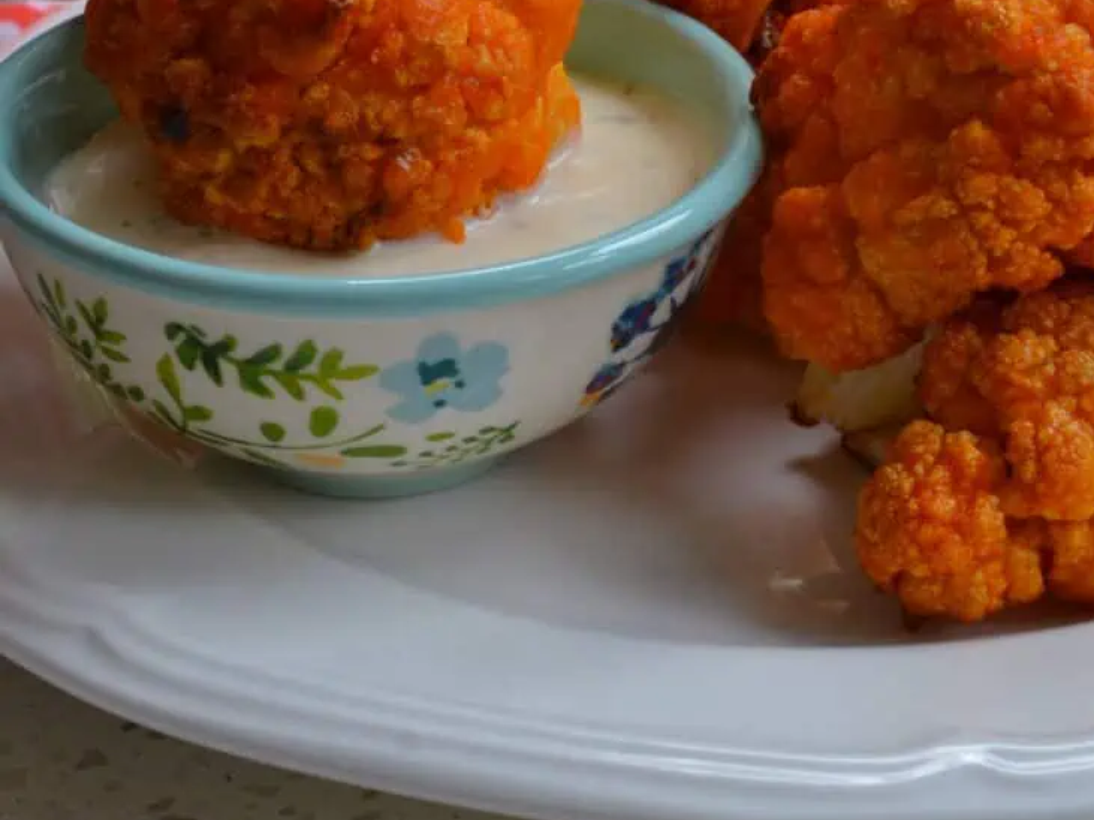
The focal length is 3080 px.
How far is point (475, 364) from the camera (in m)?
0.375
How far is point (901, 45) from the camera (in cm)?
38.6
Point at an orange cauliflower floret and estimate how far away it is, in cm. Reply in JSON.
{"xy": [352, 36], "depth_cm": 37.5}
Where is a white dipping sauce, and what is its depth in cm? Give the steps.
Location: (529, 223)
Opposite edges: (56, 210), (708, 169)
Apparent span = sqrt((708 - 56)^2 + (210 - 169)^2) = 653 px
Actual span: about 8.4 cm
Depth = focal length * actual span / apparent span = 3080 * 8.4 / 653 = 39.6 cm
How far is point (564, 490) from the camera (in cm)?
40.3
